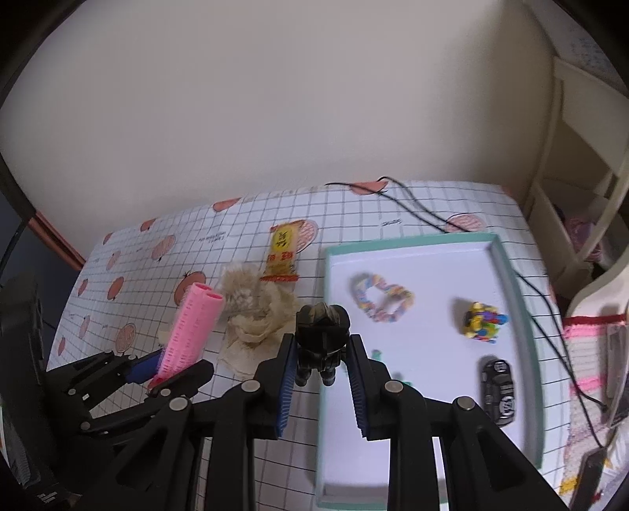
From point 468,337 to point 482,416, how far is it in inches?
7.89

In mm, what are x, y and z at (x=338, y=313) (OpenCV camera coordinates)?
(11, 20, 124)

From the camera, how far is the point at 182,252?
0.427 metres

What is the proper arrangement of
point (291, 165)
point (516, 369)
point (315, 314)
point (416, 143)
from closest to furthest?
point (315, 314) → point (516, 369) → point (416, 143) → point (291, 165)

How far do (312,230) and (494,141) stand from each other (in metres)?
0.378

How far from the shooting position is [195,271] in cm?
38.4

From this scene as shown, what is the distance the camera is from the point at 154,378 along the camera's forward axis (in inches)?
5.36

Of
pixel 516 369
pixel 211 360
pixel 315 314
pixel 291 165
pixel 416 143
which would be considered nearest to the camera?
pixel 315 314

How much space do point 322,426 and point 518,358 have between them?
0.739 feet

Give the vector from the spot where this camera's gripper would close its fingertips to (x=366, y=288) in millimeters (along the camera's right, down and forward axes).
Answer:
(51, -23, 131)

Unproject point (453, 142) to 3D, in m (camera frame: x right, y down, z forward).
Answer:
(0.241, -0.238, 0.335)

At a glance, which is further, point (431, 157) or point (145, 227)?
point (145, 227)

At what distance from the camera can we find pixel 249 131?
385 millimetres

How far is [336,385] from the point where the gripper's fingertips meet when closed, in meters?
0.131

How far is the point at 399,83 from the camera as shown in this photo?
0.891 feet

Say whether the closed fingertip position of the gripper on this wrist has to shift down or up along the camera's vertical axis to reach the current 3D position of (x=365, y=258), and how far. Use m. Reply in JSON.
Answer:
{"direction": "up", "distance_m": 0.059}

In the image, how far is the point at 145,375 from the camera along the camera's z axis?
0.137 metres

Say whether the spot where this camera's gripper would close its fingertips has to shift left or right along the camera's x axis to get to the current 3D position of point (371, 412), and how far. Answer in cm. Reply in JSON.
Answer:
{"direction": "right", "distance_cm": 1.7}

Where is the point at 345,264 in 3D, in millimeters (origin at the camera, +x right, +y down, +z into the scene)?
(36, -14, 311)

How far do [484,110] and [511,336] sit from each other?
0.356 m

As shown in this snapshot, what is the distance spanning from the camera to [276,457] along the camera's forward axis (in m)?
0.202

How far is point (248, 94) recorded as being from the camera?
0.319 meters

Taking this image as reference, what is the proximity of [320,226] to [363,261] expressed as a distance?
0.100 metres

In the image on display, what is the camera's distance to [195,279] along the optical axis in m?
0.373

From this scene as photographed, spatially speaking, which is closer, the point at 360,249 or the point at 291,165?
the point at 360,249

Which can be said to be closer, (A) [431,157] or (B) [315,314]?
(B) [315,314]

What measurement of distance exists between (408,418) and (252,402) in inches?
2.00
